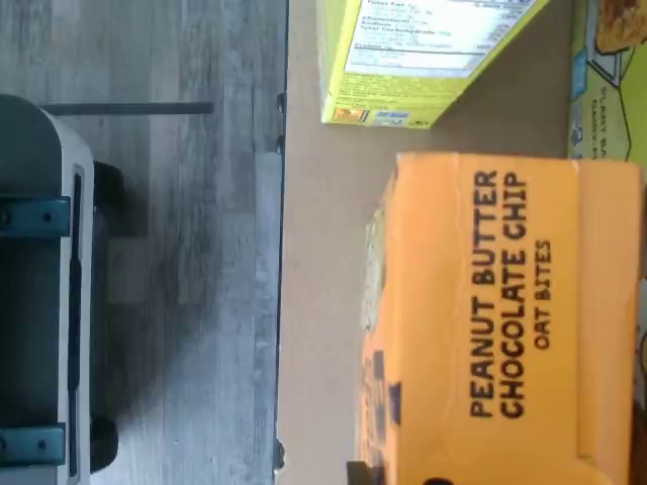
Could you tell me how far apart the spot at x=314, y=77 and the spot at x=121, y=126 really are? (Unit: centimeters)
approx. 81.2 cm

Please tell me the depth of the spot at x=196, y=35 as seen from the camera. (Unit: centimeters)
approx. 100.9 cm

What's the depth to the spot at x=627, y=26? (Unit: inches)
approx. 8.8 in

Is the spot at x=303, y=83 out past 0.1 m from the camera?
yep

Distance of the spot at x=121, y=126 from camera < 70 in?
yep

